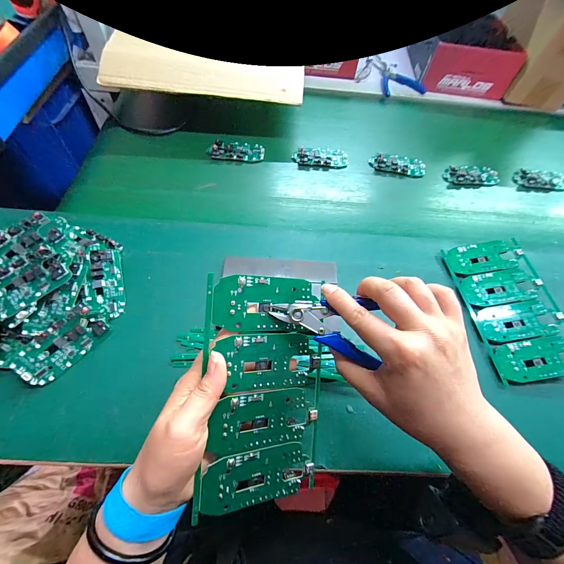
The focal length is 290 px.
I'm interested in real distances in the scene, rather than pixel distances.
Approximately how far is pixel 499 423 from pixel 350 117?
1.943ft

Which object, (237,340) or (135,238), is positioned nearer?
(237,340)

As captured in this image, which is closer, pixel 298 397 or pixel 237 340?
pixel 237 340

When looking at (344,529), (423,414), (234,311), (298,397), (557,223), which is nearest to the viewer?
(423,414)

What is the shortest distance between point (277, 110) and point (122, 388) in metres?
0.539

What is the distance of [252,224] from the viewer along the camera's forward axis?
434mm

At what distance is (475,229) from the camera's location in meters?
0.468

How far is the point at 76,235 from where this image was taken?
1.276ft

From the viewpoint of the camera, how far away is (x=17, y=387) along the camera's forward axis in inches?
11.96

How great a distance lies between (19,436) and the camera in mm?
284

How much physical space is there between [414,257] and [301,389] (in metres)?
0.274

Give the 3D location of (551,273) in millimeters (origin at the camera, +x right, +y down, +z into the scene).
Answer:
(385, -11, 419)

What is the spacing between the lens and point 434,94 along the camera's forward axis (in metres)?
0.637

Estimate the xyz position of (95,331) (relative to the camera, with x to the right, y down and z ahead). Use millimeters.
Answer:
(-212, 57, 332)

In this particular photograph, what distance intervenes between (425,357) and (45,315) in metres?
0.374

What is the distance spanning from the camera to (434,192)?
496 millimetres

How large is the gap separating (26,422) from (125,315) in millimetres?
134

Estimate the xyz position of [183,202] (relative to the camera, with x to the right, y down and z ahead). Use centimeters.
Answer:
(-15.1, -12.2, 45.1)

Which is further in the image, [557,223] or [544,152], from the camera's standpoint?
[544,152]

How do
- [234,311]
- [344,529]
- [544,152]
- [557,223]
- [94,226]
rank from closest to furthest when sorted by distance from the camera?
[234,311] < [344,529] < [94,226] < [557,223] < [544,152]

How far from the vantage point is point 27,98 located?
1.622 feet

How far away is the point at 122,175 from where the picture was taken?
1.514 feet

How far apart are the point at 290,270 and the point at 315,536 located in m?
0.314
